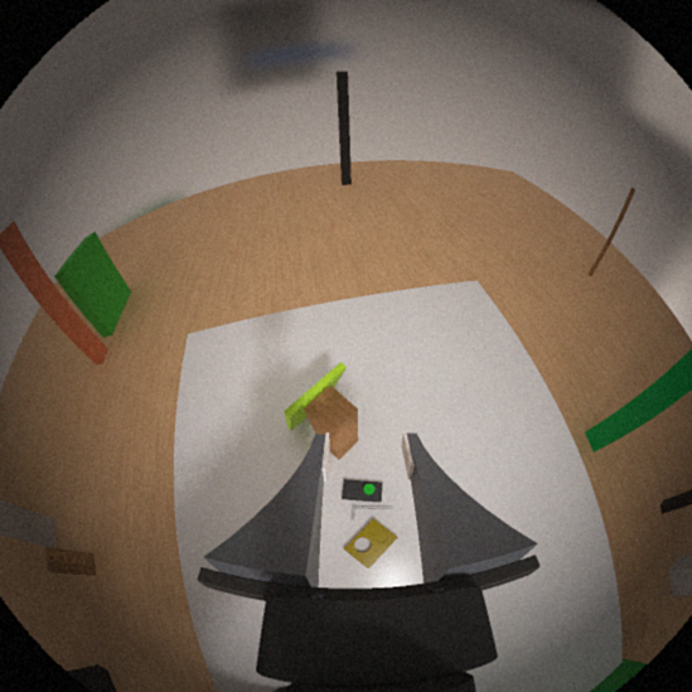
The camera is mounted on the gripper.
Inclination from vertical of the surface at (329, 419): 90°
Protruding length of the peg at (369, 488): 1.5 cm
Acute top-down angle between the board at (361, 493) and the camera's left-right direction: 6°
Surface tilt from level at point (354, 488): 0°
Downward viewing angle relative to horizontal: 53°
